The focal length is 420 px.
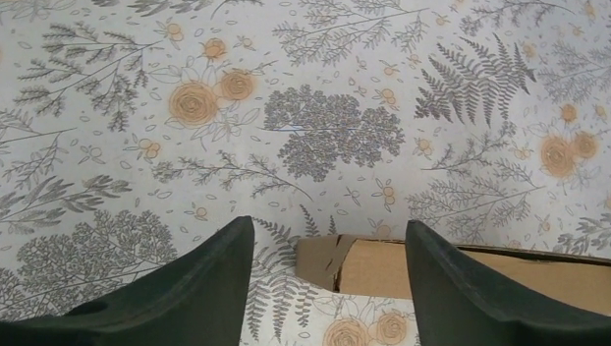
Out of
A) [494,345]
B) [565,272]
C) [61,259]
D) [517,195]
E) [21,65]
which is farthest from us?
[517,195]

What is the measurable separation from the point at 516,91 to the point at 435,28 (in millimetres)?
110

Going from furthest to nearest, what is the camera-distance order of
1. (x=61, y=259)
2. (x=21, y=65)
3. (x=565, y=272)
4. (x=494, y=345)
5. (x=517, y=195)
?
(x=517, y=195), (x=21, y=65), (x=61, y=259), (x=565, y=272), (x=494, y=345)

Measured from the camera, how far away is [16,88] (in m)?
0.347

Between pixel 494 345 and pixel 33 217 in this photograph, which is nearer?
pixel 494 345

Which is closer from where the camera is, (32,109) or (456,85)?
(32,109)

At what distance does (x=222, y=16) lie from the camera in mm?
392

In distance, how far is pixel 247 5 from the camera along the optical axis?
399mm

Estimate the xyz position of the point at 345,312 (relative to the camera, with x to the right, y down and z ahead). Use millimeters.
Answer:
(34, 116, 351)

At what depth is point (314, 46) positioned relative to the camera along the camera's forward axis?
402 mm

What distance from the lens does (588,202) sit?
1.374 feet

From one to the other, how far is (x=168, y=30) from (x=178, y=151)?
11.0cm

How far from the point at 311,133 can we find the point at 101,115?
17.3cm

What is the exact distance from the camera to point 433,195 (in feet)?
1.277

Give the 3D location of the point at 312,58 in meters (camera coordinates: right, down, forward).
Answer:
(0.008, -0.108, 0.399)

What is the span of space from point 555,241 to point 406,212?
16.2 cm

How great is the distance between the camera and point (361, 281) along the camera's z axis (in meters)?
0.225

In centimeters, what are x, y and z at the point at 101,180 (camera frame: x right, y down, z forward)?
(-15.8, 0.6, 34.2)

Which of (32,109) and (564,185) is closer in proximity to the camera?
(32,109)

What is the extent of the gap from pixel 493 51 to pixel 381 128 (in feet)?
0.538

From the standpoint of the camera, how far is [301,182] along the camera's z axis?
370 millimetres

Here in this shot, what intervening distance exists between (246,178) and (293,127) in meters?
0.062

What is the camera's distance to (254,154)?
36.8cm
